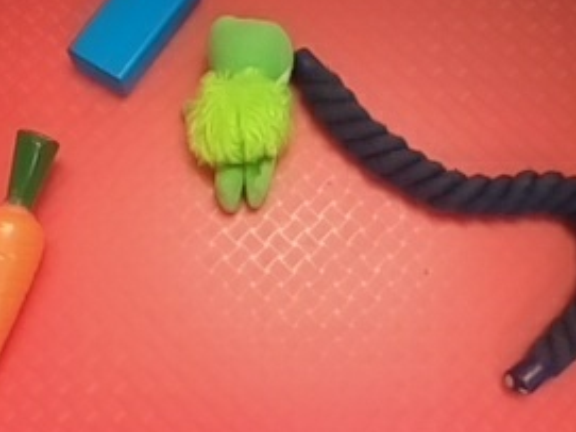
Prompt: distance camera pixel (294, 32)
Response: The camera is 34.1 centimeters from pixel (294, 32).

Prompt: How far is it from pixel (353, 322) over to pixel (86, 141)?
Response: Best guess: 14.5 centimeters.

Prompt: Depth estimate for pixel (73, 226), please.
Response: I'd say 31.0 centimeters.

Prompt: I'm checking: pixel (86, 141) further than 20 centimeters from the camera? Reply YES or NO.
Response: YES

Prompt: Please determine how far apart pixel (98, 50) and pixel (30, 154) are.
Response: It's about 5.7 centimeters.

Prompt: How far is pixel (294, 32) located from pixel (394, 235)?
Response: About 10.6 centimeters, straight-line.

